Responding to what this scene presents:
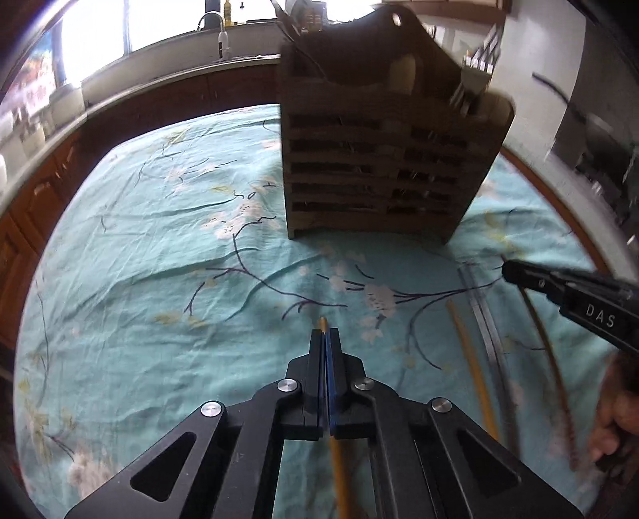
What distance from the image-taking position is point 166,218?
0.604ft

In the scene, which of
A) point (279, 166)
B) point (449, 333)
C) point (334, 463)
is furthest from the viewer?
point (279, 166)

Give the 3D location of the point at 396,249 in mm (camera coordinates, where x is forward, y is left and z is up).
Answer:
(173, -56, 12)

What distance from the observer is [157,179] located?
22.3 cm

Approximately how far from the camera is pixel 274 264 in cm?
16.0

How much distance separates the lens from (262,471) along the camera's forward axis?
4.4cm

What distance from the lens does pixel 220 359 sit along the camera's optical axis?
11.9cm

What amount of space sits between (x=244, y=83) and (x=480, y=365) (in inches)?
48.02

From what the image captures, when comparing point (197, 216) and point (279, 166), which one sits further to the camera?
point (279, 166)

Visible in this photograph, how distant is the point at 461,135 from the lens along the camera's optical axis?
119 millimetres

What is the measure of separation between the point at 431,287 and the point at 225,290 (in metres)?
0.131

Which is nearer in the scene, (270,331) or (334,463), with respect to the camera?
(334,463)

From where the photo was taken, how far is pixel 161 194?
0.675 ft

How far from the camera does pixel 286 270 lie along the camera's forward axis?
6.21 inches

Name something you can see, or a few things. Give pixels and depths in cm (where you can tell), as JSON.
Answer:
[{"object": "slatted wooden utensil holder", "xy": [383, 168]}, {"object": "yellow bamboo chopstick", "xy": [338, 459], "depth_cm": 9.4}, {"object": "teal floral tablecloth", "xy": [160, 280], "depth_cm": 14.7}]

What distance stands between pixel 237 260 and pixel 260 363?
0.232 ft

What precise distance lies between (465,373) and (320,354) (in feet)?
0.287

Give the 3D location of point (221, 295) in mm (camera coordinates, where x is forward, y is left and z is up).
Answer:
(144, 58, -18)
